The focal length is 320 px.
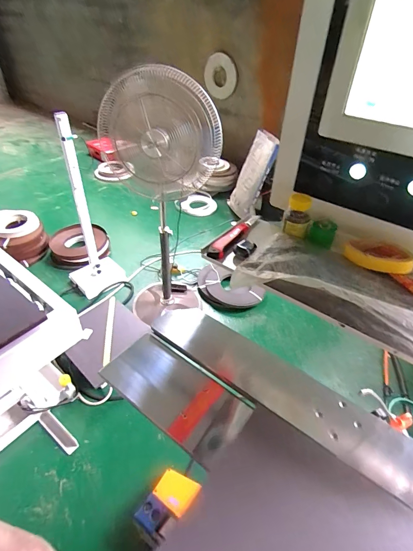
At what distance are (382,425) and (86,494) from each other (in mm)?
1220

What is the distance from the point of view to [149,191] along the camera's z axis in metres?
1.375

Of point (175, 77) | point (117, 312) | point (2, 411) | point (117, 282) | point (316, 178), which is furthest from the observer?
point (117, 282)

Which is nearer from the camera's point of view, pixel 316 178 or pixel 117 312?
pixel 316 178

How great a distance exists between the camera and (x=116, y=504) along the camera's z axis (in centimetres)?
125.9

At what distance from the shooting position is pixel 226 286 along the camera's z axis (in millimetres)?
2204

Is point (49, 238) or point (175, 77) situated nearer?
point (175, 77)

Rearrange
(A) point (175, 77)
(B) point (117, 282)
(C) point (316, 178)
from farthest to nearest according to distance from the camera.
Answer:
(B) point (117, 282)
(A) point (175, 77)
(C) point (316, 178)

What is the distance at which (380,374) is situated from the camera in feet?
6.006

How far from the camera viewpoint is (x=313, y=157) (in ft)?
2.319

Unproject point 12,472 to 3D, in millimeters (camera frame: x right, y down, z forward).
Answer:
(-778, 792, 1303)

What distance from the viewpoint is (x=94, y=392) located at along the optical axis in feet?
5.027

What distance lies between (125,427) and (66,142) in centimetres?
134.5

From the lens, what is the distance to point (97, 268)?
2.080 m

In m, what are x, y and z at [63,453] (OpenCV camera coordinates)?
(-0.607, 0.754, 1.377)

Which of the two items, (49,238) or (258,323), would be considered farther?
(49,238)

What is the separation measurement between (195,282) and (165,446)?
1.027m

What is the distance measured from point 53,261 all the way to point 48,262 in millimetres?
32

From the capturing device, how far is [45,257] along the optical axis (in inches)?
83.84

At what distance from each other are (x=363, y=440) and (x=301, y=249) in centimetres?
37.1

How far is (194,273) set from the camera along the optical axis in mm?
2204

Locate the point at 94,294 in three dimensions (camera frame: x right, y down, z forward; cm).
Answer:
(-70.2, 12.0, 203.4)

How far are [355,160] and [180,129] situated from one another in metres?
0.835
